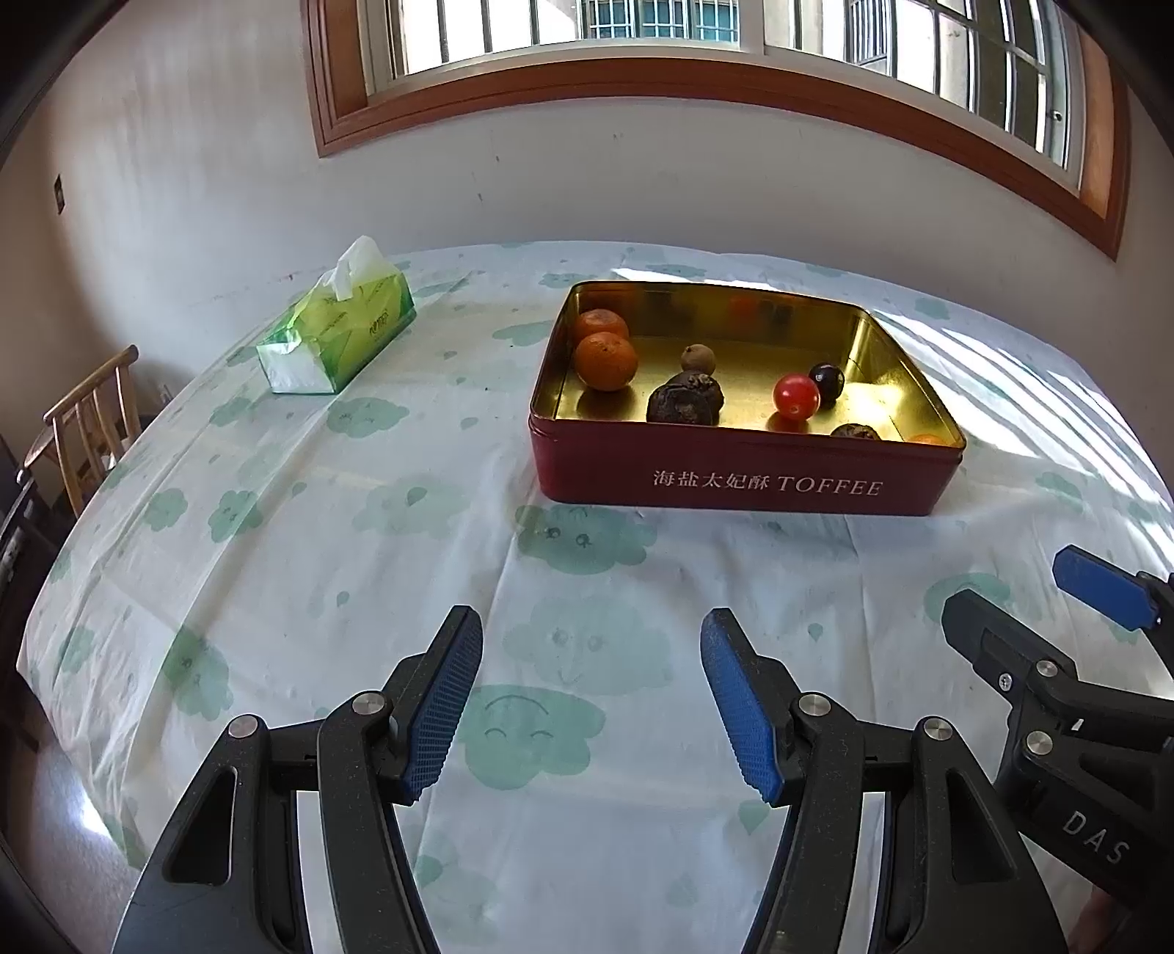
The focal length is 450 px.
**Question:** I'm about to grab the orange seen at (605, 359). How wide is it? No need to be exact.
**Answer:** 0.04 meters

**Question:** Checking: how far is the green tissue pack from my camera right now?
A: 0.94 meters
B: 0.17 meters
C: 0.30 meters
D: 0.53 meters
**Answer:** C

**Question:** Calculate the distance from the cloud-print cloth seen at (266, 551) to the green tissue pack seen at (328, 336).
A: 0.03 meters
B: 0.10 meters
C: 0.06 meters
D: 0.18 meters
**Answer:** D

